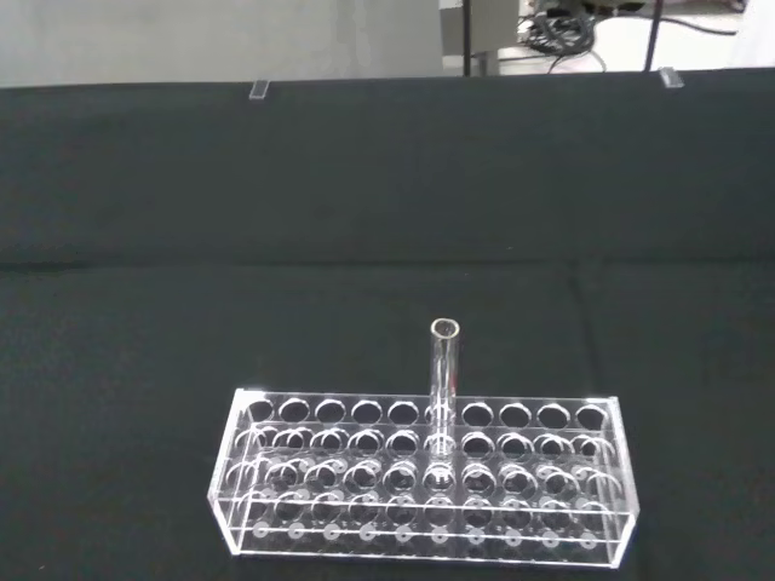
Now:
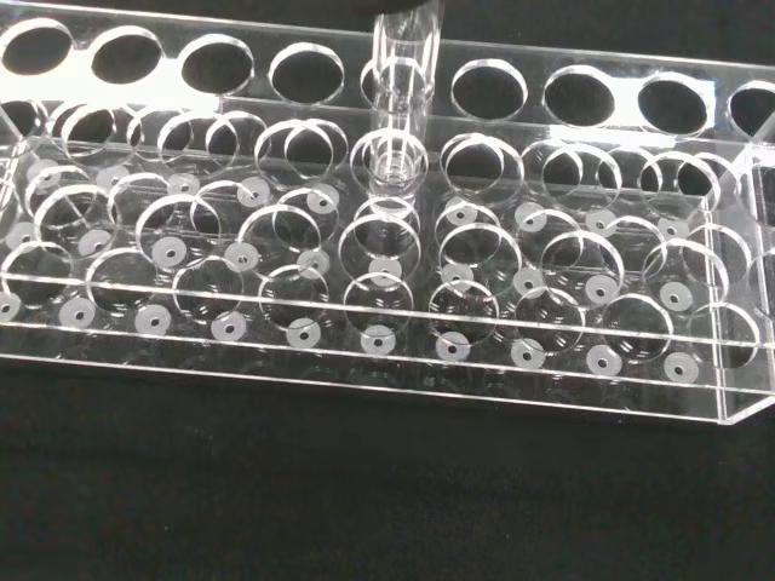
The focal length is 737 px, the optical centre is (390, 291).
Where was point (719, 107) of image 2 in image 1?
[572, 417]
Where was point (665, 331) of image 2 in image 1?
[569, 517]
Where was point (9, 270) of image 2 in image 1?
[276, 506]
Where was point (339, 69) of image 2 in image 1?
[415, 411]
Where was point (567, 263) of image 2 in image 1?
[522, 489]
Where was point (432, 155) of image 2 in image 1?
[457, 443]
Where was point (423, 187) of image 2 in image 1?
[454, 458]
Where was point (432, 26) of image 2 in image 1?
[452, 391]
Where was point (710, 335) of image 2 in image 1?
[589, 518]
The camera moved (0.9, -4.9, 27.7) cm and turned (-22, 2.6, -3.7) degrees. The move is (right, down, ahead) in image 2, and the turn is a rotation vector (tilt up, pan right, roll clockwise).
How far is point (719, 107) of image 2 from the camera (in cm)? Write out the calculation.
Match in image 1: (572, 417)
Lens distortion: small
With the camera's turn undone = (572, 417) rotated by (22, -2.6, 3.7) degrees = (538, 141)
Shift in x = 538 - 719 = -181 px
Pixels from centre = 538 - 390 = 148 px
Depth = (focal length · move right - pixels from centre · move ahead) / shift = (737 · 0.9 - 148 · 27.7) / (-181) = (663.3 - 4099.6) / (-181) = -3436.3 / (-181) = 19.0 cm
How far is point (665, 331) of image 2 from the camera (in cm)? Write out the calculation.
Match in image 1: (569, 517)
Lens distortion: small
With the camera's turn undone = (569, 517) rotated by (22, -2.6, 3.7) degrees = (522, 236)
Shift in x = 522 - 665 = -143 px
Pixels from centre = 522 - 390 = 132 px
Depth = (focal length · move right - pixels from centre · move ahead) / shift = (737 · 0.9 - 132 · 27.7) / (-143) = (663.3 - 3656.4) / (-143) = -2993.1 / (-143) = 20.9 cm
